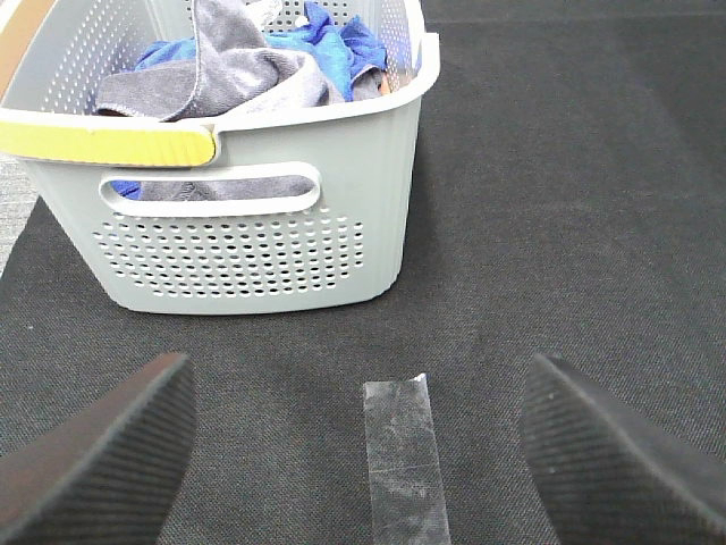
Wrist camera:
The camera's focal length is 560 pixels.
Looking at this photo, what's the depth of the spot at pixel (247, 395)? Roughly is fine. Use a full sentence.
Looking through the camera, the spot at pixel (247, 395) is about 15 in away.
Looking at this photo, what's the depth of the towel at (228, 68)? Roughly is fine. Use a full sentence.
Looking through the camera, the towel at (228, 68) is about 17 in away.
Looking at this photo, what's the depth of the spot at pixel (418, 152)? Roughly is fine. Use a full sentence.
Looking through the camera, the spot at pixel (418, 152) is about 22 in away.
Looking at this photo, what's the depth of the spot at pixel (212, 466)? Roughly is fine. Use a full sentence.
Looking through the camera, the spot at pixel (212, 466) is about 14 in away.
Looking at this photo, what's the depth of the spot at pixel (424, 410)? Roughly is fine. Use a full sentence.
Looking through the camera, the spot at pixel (424, 410) is about 15 in away.
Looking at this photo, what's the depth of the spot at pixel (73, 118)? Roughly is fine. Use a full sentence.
Looking through the camera, the spot at pixel (73, 118) is about 11 in away.
